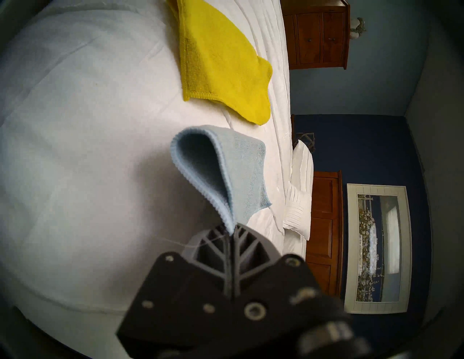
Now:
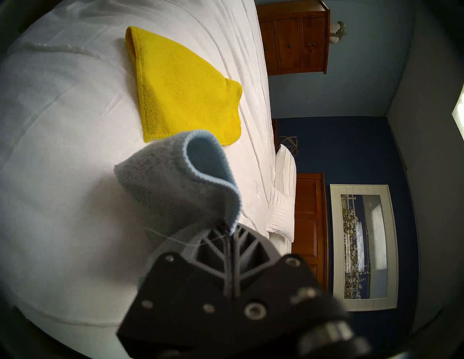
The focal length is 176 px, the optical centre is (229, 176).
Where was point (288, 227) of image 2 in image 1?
[304, 224]
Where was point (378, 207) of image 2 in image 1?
[394, 209]
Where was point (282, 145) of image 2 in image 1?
[300, 141]
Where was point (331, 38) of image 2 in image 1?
[351, 34]
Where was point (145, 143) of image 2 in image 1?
[184, 102]
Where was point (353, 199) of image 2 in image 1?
[370, 200]
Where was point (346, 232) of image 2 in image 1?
[361, 233]
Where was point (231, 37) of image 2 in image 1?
[261, 18]
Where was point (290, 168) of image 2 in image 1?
[307, 165]
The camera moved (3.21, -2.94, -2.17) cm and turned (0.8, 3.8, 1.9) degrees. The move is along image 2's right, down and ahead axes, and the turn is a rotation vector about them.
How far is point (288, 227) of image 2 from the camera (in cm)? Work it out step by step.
In image 1: (304, 224)
Lens distortion: small
Without the rotation = (304, 224) rotated by (-0.8, -3.8, -1.9) degrees = (292, 223)
Disparity in x = 292 - 288 = 4 px, too small to triangulate
Estimated depth ~ 124.4 cm
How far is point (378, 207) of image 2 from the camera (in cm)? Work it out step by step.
In image 1: (394, 209)
Lens distortion: too large to triangulate
Estimated depth ~ 178.8 cm
